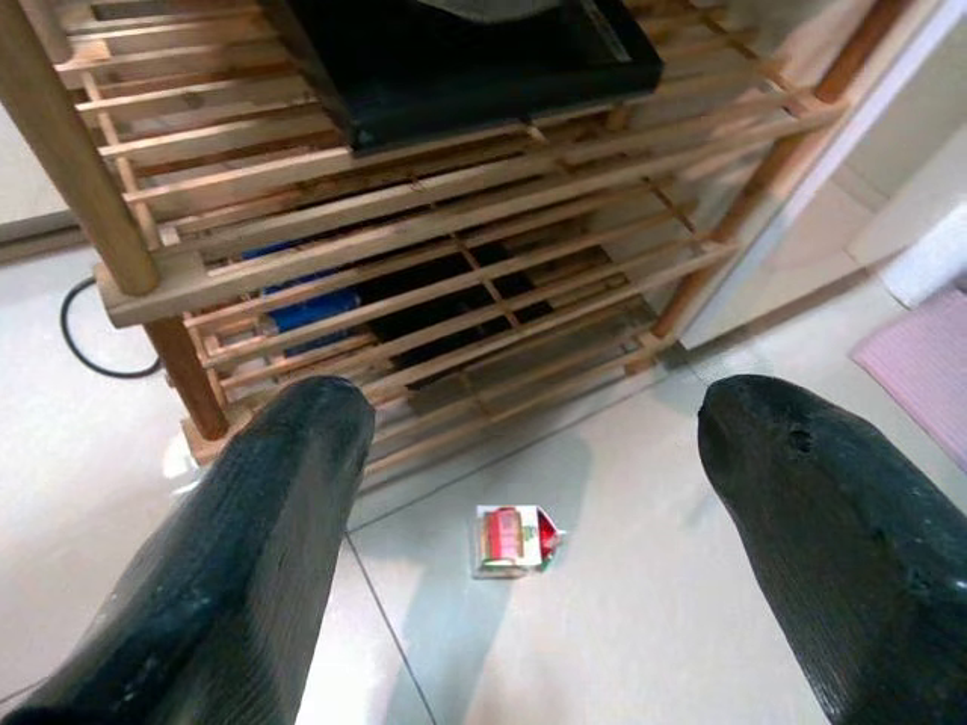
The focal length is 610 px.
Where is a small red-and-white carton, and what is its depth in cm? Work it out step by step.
Pixel: (514, 542)
Opposite edges: (475, 541), (561, 541)
Span in the image = 561 - 475 = 86 px
Real span: about 10.5 cm
Depth = focal length * real span / span in the image = 610 * 10.5 / 86 = 74.5 cm
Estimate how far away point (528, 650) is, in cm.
69.5
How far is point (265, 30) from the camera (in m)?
0.46
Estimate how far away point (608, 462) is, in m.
0.84
